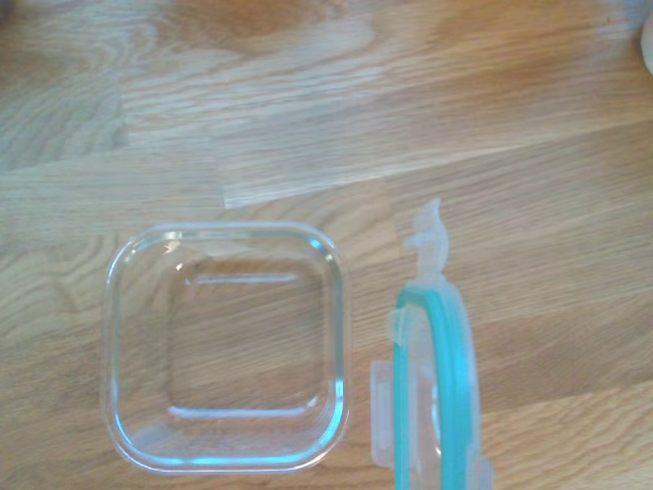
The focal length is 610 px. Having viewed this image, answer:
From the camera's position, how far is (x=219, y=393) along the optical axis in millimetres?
371

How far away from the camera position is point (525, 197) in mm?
373

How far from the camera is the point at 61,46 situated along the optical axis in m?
0.389

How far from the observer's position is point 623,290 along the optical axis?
1.204 ft

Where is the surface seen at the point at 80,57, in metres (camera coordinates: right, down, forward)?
(-0.160, -0.120, 0.388)

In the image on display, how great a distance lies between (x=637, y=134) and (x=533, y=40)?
85mm

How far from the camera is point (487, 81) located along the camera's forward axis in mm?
378

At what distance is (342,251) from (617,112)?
0.187 meters

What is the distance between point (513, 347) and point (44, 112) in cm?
32.3

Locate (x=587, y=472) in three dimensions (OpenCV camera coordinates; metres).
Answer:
(0.147, 0.131, 0.361)

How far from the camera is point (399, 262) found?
1.223ft

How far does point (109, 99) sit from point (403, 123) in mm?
184

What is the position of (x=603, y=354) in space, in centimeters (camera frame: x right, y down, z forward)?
(15.9, 6.3, 36.5)

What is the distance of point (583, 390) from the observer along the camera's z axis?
1.194 feet

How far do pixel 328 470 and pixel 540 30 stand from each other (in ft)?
0.975

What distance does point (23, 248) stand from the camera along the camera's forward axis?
1.250 ft

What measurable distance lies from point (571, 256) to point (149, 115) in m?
0.273

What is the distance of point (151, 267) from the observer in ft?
1.238
